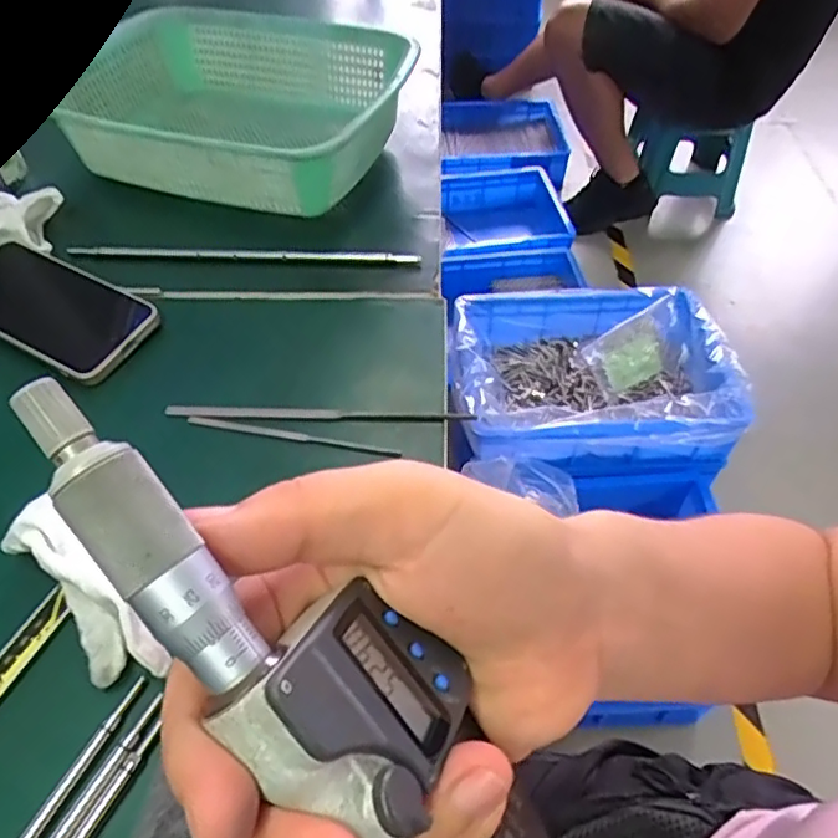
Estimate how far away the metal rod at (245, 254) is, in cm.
54.2
